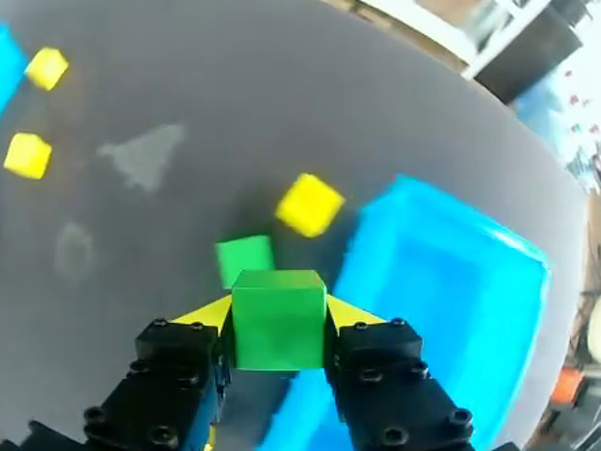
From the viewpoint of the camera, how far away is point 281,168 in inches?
8.51

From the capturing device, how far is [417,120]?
0.244 meters

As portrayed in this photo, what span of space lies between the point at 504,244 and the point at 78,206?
0.328m

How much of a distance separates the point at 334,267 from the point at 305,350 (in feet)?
0.384

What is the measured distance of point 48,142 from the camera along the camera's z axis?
0.603 feet

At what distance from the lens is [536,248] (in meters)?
0.167

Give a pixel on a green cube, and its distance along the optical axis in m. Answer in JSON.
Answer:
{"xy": [280, 309], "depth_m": 0.096}

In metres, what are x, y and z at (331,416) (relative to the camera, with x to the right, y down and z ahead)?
(0.025, 0.149, 0.187)

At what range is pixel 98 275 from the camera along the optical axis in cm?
18.0

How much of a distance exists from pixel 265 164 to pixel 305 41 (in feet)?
0.451

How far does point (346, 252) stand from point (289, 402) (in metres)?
0.119

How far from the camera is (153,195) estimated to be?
197mm

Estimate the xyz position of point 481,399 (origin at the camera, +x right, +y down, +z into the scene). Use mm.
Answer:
(180, 180, 206)

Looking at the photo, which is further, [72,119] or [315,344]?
[72,119]

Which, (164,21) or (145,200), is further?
(164,21)

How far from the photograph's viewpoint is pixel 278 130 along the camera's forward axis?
22.0 centimetres

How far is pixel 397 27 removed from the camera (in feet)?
3.783

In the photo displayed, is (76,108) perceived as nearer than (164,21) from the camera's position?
Yes
